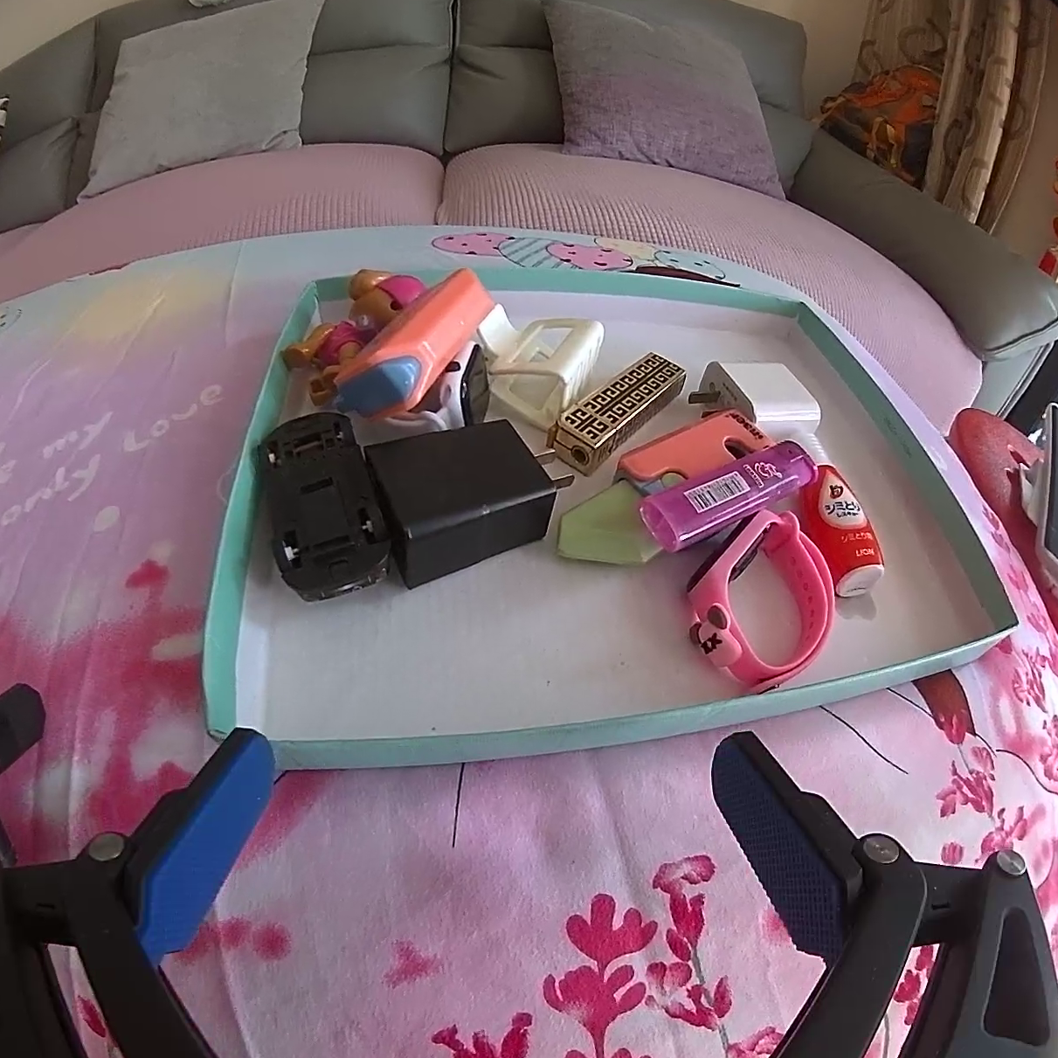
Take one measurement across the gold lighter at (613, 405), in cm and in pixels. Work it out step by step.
Actual size: about 2.3 cm
Opposite edges: (597, 387), (636, 430)
Apparent size = sqrt((636 - 597)^2 + (430 - 387)^2) = 58 px
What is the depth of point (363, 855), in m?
0.123
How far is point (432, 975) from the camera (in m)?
0.105
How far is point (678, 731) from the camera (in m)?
0.138
